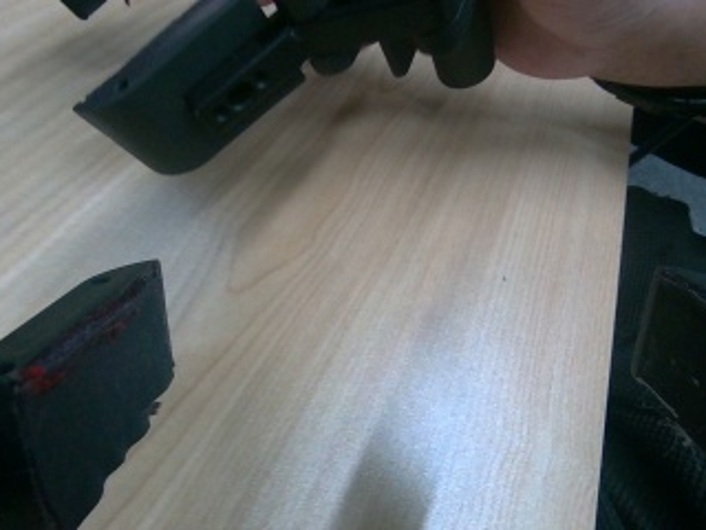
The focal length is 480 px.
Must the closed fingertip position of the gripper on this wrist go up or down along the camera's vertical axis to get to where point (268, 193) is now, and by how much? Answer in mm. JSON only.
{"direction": "up", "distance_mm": 34}

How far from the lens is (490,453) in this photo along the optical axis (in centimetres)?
14.2

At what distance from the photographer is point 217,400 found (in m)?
0.130

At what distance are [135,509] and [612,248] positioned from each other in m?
0.206

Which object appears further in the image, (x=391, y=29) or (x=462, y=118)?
(x=462, y=118)

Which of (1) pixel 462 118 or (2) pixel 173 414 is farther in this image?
(1) pixel 462 118

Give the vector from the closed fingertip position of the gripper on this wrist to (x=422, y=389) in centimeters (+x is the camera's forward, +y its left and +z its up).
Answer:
(3.5, -1.1, -3.1)

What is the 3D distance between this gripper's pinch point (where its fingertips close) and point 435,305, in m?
0.058

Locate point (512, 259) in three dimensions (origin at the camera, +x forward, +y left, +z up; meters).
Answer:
(0.191, -0.064, 0.002)

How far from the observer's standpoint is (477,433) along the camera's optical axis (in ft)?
0.475

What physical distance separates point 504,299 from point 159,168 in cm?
12.8

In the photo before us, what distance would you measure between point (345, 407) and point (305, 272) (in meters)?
0.046

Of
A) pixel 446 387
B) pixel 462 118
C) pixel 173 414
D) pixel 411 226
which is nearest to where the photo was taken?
pixel 173 414

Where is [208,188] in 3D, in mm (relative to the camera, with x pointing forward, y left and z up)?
(169, 51, 27)

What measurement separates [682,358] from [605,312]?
119 millimetres

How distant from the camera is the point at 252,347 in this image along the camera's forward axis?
5.54 inches

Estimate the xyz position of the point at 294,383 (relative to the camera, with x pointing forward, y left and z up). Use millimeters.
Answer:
(138, 17, -34)

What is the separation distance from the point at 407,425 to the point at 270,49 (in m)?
0.105

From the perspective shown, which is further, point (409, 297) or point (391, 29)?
point (409, 297)

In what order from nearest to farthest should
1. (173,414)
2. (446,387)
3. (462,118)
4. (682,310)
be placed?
(682,310), (173,414), (446,387), (462,118)

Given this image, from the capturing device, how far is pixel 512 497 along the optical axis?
0.448 ft

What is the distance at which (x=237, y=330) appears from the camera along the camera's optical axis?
0.142 metres

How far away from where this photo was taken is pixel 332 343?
14.8cm

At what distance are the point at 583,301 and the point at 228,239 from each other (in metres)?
0.138

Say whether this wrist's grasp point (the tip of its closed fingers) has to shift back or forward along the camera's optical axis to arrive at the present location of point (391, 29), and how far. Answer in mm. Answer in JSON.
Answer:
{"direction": "back", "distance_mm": 23}

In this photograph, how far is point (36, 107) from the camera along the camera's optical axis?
0.550 feet

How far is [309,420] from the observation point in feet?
0.437
